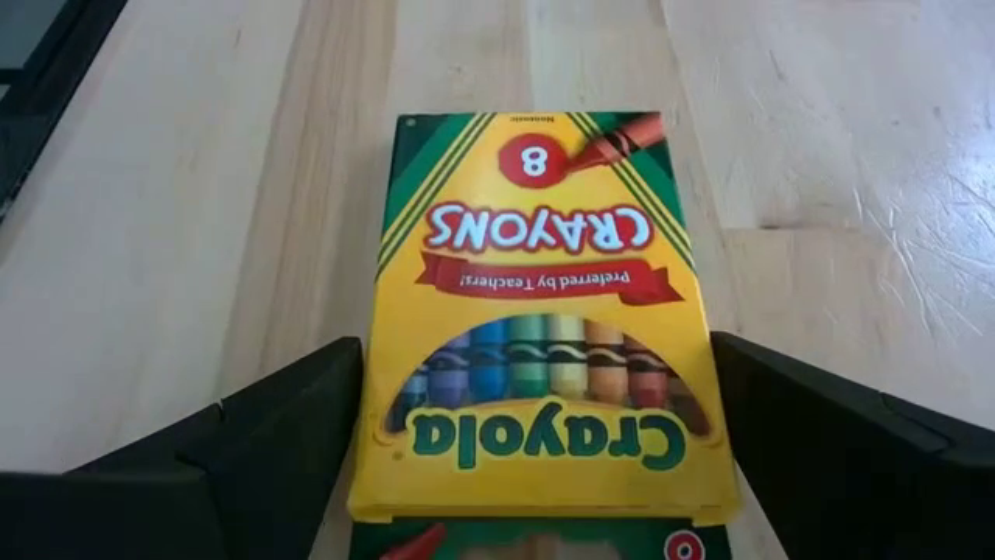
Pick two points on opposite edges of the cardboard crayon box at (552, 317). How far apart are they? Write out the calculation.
Real size ≈ 6.6 cm
Edge pixels: (374, 316), (703, 319)
Size in the image = √((703 - 374)² + (319 - 316)²) = 329 px
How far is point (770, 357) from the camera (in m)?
0.095
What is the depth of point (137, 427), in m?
0.104
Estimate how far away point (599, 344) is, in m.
0.099
